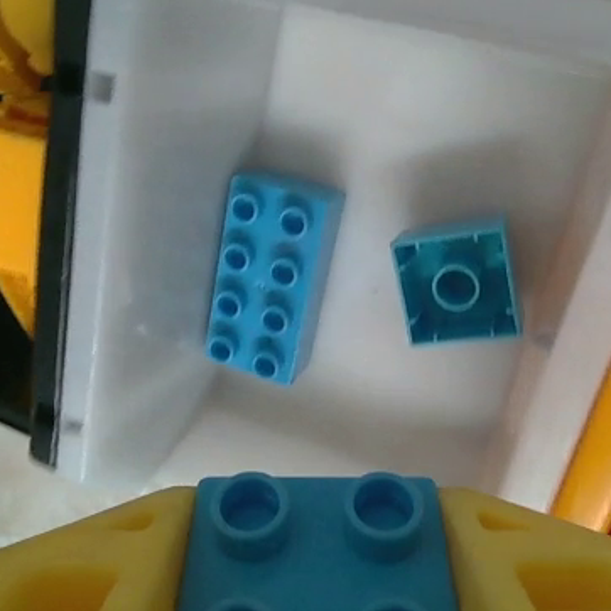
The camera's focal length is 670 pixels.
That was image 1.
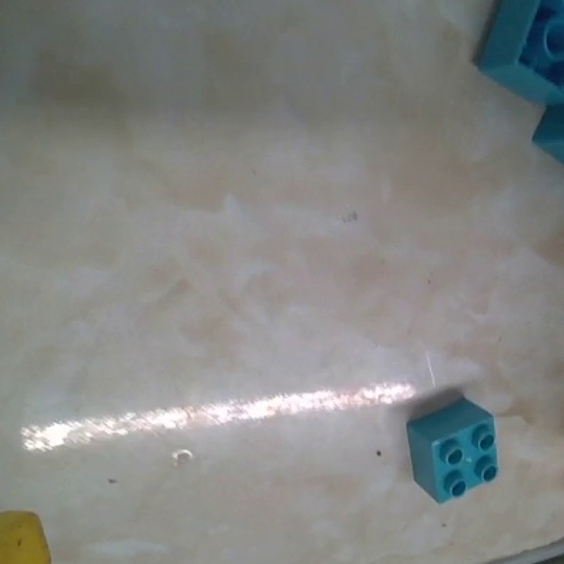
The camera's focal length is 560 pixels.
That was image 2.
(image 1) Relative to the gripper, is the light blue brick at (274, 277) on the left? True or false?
true
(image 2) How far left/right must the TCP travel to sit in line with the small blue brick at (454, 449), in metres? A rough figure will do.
Best guess: 0.05m right.
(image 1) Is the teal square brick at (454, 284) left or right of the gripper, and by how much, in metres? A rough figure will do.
Looks like 0.04m right.
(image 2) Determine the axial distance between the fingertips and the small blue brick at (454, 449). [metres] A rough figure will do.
The small blue brick at (454, 449) is 0.12m ahead.
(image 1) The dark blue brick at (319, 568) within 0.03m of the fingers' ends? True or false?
true
